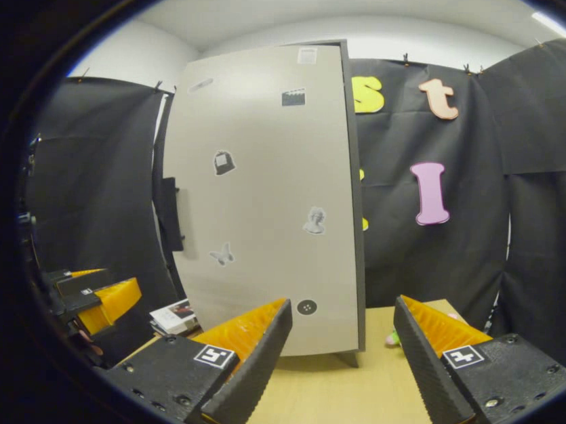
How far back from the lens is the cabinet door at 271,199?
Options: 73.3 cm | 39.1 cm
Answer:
39.1 cm
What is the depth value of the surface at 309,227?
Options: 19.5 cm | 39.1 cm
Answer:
39.1 cm
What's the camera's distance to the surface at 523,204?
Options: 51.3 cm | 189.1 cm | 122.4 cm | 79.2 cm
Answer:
51.3 cm
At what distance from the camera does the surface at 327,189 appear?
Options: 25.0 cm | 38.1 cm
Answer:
38.1 cm
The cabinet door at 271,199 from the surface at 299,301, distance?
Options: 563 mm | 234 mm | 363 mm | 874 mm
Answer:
234 mm
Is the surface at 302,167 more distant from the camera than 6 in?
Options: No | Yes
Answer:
Yes
